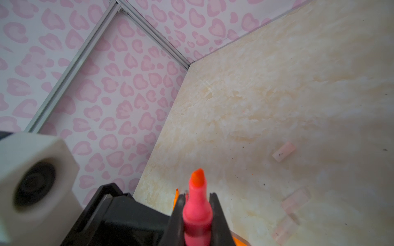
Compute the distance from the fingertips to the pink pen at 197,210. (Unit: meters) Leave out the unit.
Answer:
0.032
